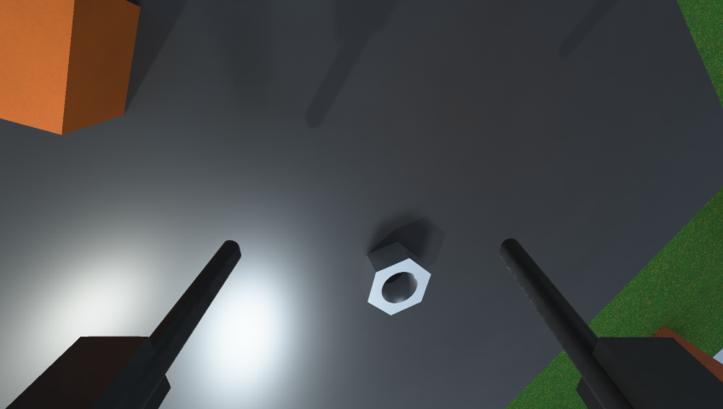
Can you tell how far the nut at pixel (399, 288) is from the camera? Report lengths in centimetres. Roughly 20.8 cm.
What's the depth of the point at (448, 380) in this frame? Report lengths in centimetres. The point at (448, 380) sits about 28.3 cm away.
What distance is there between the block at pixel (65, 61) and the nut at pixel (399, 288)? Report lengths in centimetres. 19.2 cm
